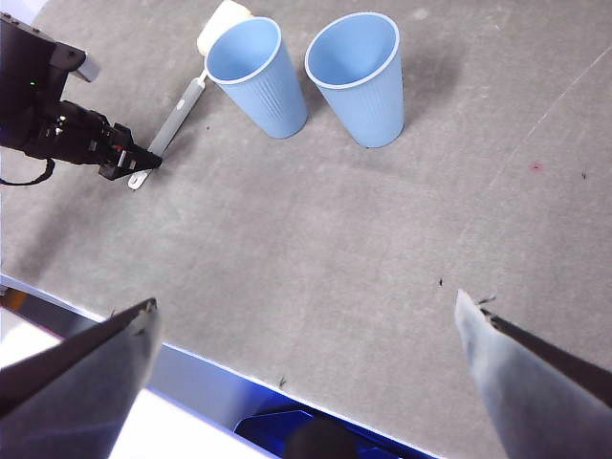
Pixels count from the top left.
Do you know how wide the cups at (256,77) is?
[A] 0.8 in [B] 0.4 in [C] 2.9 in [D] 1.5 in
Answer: [C]
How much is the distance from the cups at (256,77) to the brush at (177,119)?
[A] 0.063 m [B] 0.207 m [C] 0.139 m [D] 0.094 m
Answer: [B]
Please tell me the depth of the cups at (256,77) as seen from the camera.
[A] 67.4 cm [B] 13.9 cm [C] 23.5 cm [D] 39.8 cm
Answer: [D]
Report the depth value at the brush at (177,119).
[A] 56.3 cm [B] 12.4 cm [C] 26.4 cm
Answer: [A]
